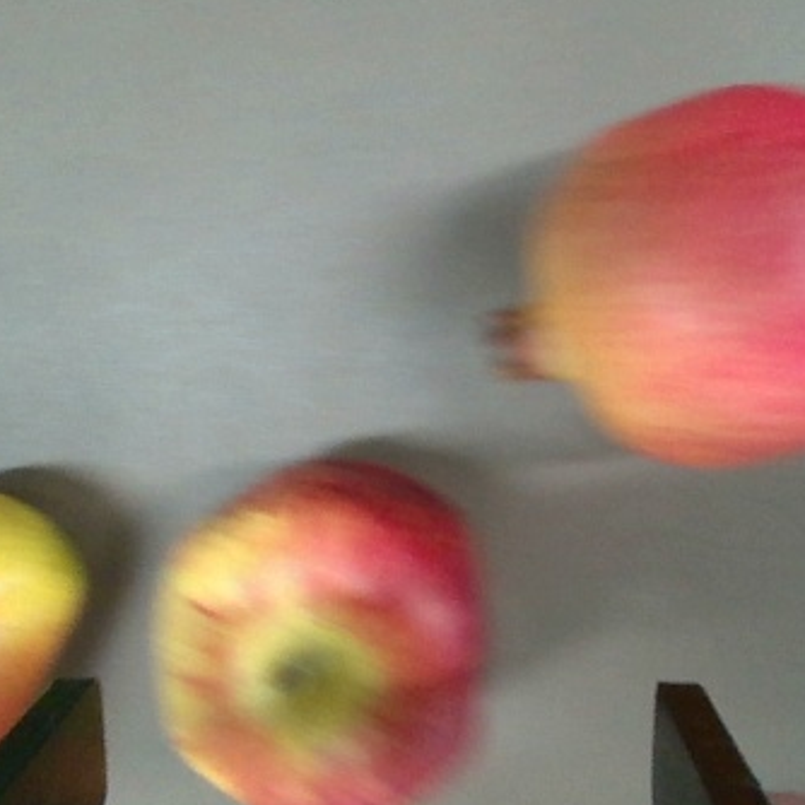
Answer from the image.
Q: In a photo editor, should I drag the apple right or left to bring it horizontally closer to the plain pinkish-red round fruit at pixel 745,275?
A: Right.
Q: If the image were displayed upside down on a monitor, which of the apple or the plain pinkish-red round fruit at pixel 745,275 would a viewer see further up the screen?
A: The apple.
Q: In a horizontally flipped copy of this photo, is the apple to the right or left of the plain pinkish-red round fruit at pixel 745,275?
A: Right.
